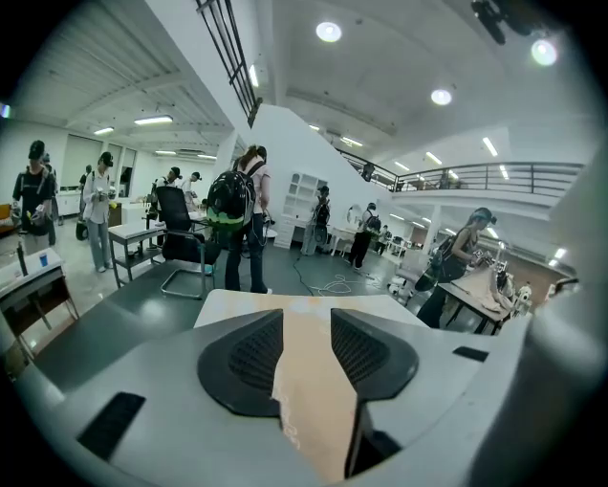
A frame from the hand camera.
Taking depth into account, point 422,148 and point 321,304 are 25.5ft apart.
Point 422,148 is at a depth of 14.7ft.
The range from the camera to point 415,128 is 13.3ft.
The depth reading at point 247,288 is 5.3ft.
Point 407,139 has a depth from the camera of 15.5ft.
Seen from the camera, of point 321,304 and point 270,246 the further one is point 270,246.
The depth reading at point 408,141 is 15.5ft.
